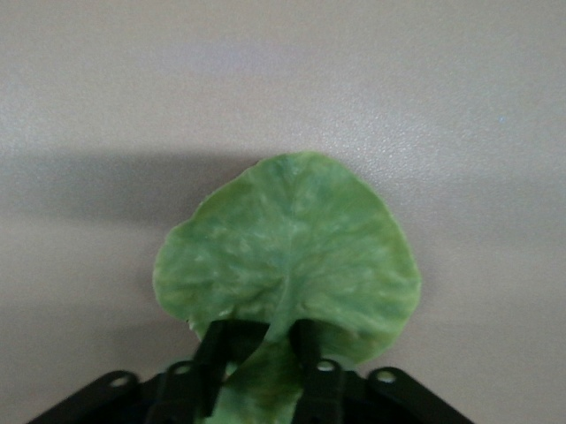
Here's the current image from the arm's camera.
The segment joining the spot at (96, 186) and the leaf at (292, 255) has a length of 9.1 centimetres.
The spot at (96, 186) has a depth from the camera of 15.0 centimetres.
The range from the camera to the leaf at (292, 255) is 14.2 centimetres.
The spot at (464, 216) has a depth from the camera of 15.1 centimetres.
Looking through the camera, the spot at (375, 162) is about 15.0 centimetres away.
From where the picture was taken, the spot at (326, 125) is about 14.8 centimetres away.
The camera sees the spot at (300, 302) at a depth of 14.3 centimetres.
